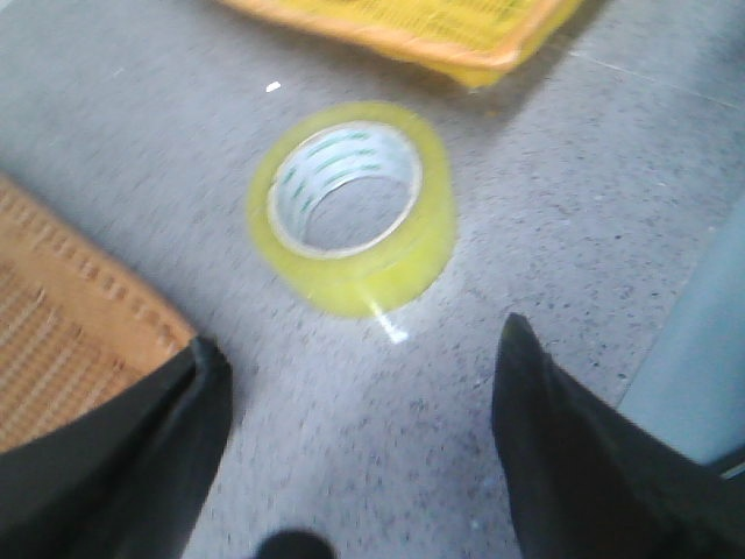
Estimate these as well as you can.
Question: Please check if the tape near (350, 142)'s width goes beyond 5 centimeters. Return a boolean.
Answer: True

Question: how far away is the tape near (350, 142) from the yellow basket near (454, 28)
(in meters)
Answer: approx 0.115 meters

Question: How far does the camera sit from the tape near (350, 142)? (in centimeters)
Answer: That's 33.0 centimeters.

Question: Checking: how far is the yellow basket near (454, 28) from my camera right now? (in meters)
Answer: 0.375 meters from the camera.

